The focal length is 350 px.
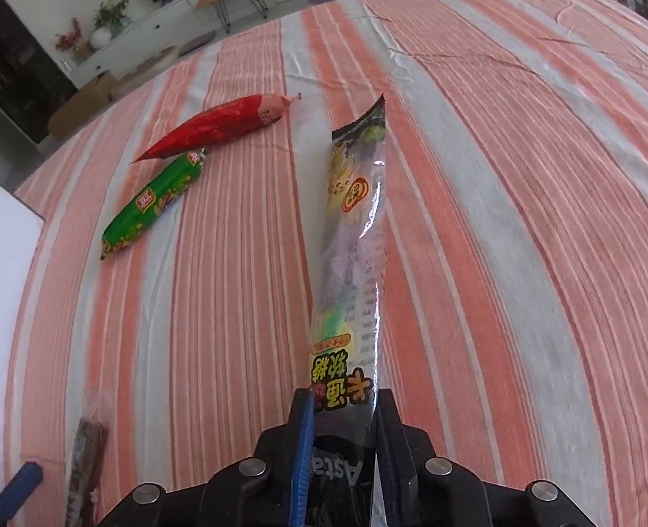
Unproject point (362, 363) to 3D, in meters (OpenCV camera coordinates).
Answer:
(0.013, 0.033, 0.112)

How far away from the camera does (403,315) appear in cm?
14.4

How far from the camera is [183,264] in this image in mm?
201

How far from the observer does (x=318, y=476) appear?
0.100 meters

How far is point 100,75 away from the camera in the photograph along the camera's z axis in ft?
6.763

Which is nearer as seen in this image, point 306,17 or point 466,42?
point 466,42

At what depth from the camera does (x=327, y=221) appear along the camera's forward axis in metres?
0.160

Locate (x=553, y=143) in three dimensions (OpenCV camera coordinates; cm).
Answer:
(13.3, -7.6, 16.7)

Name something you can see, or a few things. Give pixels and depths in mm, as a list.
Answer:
- long candy stick packet (355, 252): 136 mm

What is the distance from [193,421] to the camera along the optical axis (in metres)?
0.148

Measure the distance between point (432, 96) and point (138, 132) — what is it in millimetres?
306

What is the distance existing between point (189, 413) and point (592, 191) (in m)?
0.238

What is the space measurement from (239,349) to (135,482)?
98mm

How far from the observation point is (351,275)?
5.20 inches

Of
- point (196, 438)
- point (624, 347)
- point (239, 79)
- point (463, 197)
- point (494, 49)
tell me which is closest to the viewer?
point (624, 347)

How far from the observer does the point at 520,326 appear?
126 mm

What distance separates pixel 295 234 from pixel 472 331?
10.1 centimetres

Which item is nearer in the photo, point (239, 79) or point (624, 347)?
point (624, 347)
